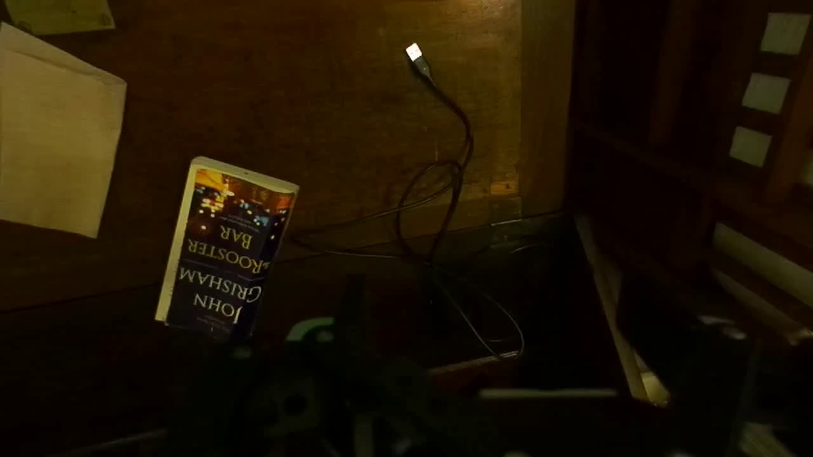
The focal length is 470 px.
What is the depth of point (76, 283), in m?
0.52
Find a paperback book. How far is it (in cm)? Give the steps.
Pixel: (232, 253)
Endpoints: (173, 237), (271, 267)
Span in pixels = √((271 - 173)² + (267 - 237)²) = 102 px
Actual span ≈ 10.4 cm
Distance = focal length · actual span / span in pixels = 470 · 10.4 / 102 = 47.9 cm
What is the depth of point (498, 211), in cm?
58.7
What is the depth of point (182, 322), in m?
0.52
